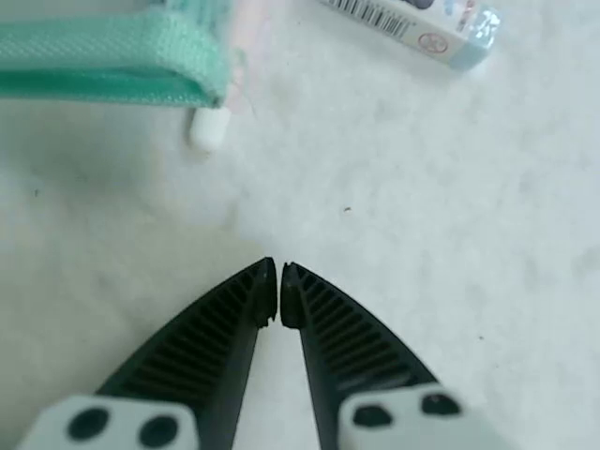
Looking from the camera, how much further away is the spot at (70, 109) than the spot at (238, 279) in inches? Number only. 1.4
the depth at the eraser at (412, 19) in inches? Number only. 6.8
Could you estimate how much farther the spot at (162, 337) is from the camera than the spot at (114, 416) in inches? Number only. 1.1
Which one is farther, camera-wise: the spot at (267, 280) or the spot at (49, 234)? spot at (49, 234)
